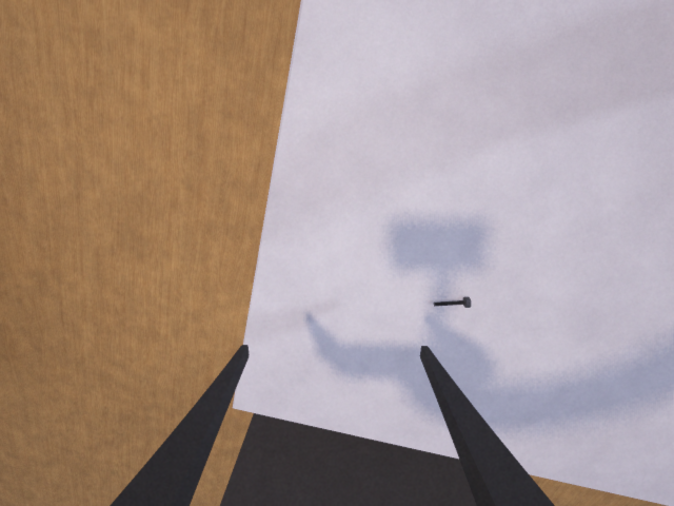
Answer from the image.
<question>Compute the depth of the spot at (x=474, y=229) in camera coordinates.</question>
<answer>9.1 in</answer>
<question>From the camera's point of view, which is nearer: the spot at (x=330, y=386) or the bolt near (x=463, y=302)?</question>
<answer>the bolt near (x=463, y=302)</answer>
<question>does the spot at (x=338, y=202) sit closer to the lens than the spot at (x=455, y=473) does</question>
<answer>yes</answer>
